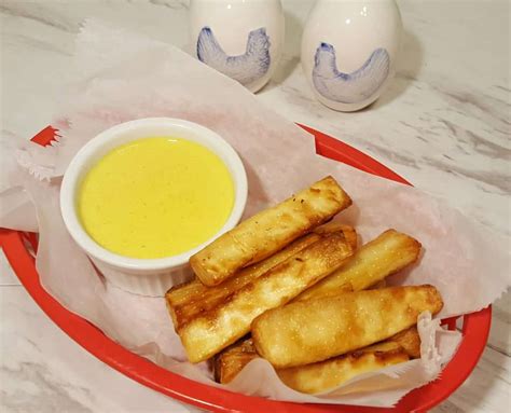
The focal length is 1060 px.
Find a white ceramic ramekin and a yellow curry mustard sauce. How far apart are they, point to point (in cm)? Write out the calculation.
White ceramic ramekin: at (132, 266), depth ≈ 47.4 cm
Yellow curry mustard sauce: at (155, 197), depth ≈ 50.2 cm
Difference across the image ≈ 3.2 cm
Depth difference = 50.2 - 47.4 = 2.8 cm
Distance = sqrt(difference across the image^2 + depth difference^2) = sqrt(3.2^2 + 2.8^2) = 4.3 cm
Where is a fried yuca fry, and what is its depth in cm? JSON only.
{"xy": [325, 369], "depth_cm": 43.6}
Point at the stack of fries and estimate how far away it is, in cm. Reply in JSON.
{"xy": [302, 296], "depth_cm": 45.7}
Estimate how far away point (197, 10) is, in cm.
58.1
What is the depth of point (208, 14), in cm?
57.5
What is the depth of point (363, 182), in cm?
50.4
